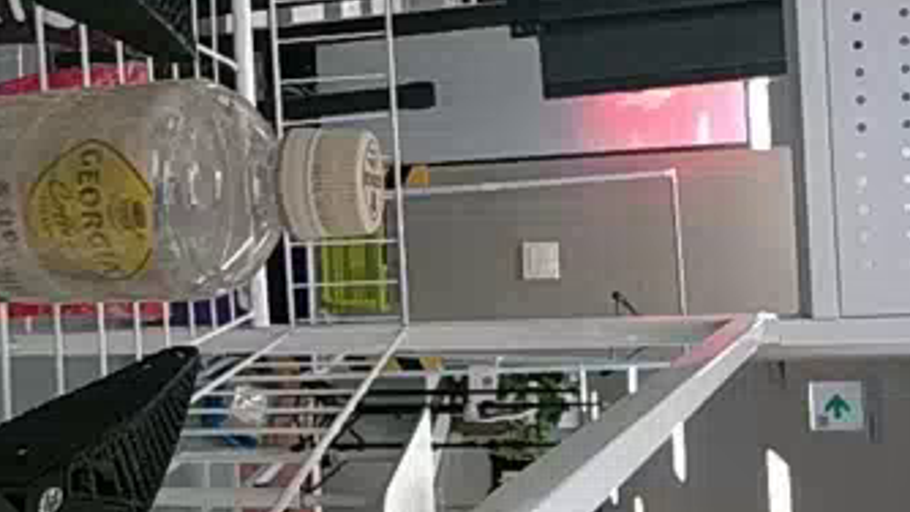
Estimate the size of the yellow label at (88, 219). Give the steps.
Physical size ≈ 3.5 cm
Edge pixels: (88, 140), (88, 276)
Size in the image = 276 - 140 = 136 px
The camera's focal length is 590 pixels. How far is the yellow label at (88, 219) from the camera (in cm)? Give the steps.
Distance from the camera = focal length · physical size / size in the image = 590 · 3.5 / 136 = 15.2 cm
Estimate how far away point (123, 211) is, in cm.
14.3
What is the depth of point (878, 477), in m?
2.57
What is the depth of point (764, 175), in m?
1.99
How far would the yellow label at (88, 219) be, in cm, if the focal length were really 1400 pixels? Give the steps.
Distance from the camera = focal length · physical size / size in the image = 1400 · 3.5 / 136 = 36.0 cm
